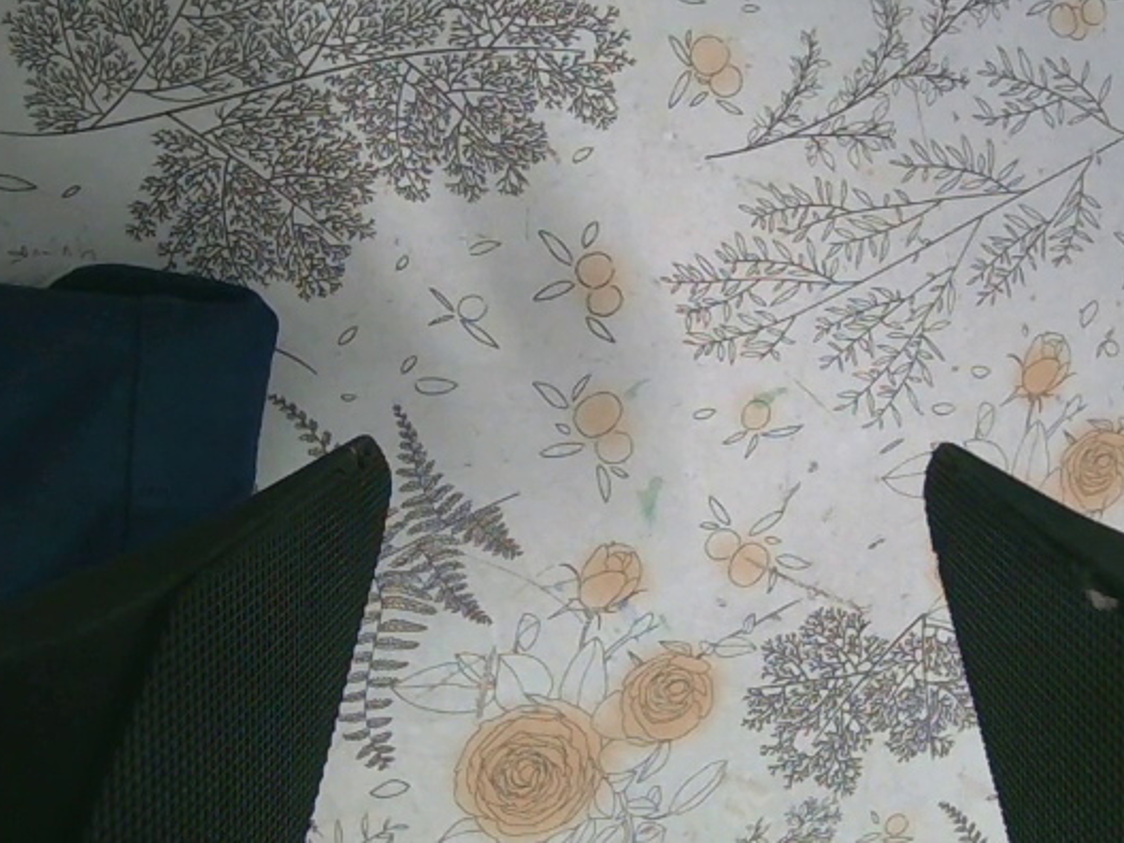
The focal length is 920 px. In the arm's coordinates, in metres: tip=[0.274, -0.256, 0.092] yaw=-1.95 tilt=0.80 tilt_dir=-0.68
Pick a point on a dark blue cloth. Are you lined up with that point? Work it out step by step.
Dark blue cloth: pixel (13, 426)
Where the gripper would land if it went straight down: (565, 378)
Offset right in the picture ≈ -0.114 m
Offset up in the picture ≈ -0.001 m
Picture right, in the arm's axes = (cos(yaw), sin(yaw)) = (cos(-1.95), sin(-1.95)) = (-0.370, -0.929)
Picture up, in the arm's axes = (-sin(yaw), cos(yaw)) = (0.929, -0.370)
Move = offset right × picture right + offset up × picture up = -0.114 × (-0.370, -0.929) + (-0.001) × (0.929, -0.370) = (0.041, 0.106) m
Target = tip + move = (0.274, -0.256) + (0.041, 0.106) = (0.315, -0.150) m
Length of the move = √(0.041² + 0.106²) = 0.114 m
Lined up (within 0.02 m)? 0.114 ≥ 0.02, so no
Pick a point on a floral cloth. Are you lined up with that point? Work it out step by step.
Floral cloth: pixel (746, 152)
Where the gripper would land if it went straight down: (565, 378)
Offset right in the picture ≈ 0.047 m
Offset up in the picture ≈ 0.057 m
Picture right, in the arm's axes = (cos(yaw), sin(yaw)) = (cos(-1.95), sin(-1.95)) = (-0.370, -0.929)
Picture up, in the arm's axes = (-sin(yaw), cos(yaw)) = (0.929, -0.370)
Move = offset right × picture right + offset up × picture up = 0.047 × (-0.370, -0.929) + 0.057 × (0.929, -0.370) = (0.036, -0.065) m
Target = tip + move = (0.274, -0.256) + (0.036, -0.065) = (0.310, -0.321) m
Length of the move = √(0.036² + (-0.065)²) = 0.074 m
Lined up (within 0.02 m)? 0.074 ≥ 0.02, so no
